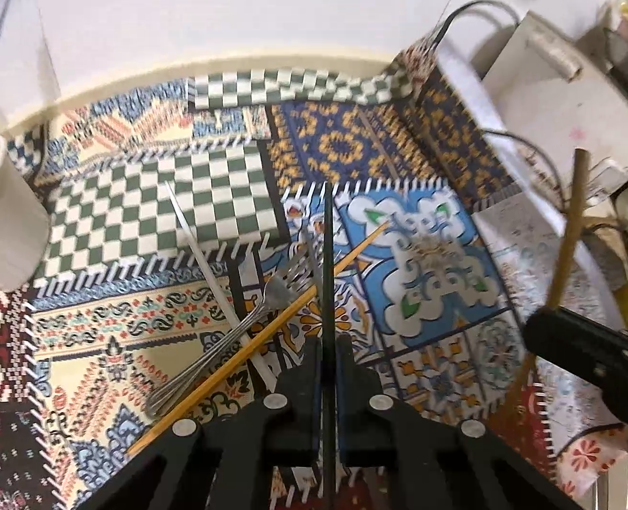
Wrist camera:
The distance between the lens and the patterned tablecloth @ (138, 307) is 0.17 m.
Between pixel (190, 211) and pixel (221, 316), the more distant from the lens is pixel (190, 211).
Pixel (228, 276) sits 0.19 m from the camera.
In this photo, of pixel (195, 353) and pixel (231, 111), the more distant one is pixel (231, 111).
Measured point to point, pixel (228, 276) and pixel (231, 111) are 0.17 m apart.
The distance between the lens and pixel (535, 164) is 0.26 m.
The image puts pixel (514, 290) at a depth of 0.23 m.
